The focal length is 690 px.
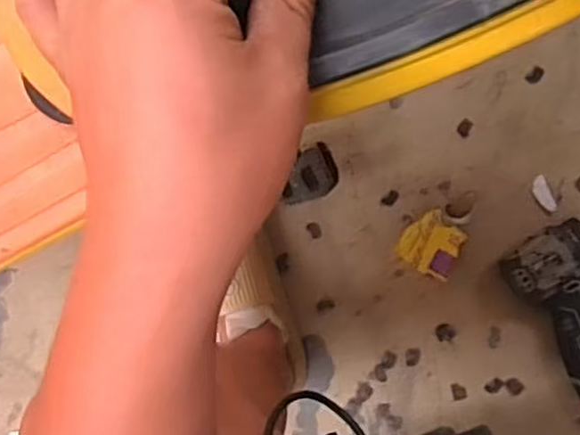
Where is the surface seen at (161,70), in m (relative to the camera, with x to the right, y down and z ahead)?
(-0.038, -0.043, 0.205)

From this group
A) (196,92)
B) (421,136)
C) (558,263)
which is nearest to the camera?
(196,92)

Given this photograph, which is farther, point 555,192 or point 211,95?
point 555,192

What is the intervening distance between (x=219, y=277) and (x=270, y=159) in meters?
0.04

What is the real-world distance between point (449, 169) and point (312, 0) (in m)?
0.62

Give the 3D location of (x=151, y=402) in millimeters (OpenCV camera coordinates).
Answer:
(-45, 60, 226)

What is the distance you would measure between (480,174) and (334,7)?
616 mm

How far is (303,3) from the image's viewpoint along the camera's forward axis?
24.5 cm

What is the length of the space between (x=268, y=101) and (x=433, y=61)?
88mm

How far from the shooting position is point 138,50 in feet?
0.68

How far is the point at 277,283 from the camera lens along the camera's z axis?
2.833 feet

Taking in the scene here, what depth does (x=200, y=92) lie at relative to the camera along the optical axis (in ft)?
0.68

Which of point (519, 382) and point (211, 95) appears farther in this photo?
point (519, 382)

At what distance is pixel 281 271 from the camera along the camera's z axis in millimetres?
865

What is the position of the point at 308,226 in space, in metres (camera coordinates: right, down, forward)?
(0.024, 0.012, 0.866)

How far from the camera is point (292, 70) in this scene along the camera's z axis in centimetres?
23.0

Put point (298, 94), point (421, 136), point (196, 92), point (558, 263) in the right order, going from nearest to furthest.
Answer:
point (196, 92)
point (298, 94)
point (558, 263)
point (421, 136)

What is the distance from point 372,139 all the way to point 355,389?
0.31m

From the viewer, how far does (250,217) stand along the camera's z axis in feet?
0.74

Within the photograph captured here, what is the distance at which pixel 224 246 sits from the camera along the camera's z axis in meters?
0.22

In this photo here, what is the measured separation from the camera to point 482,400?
828 millimetres

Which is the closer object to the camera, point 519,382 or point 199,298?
point 199,298

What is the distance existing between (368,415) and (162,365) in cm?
66.9
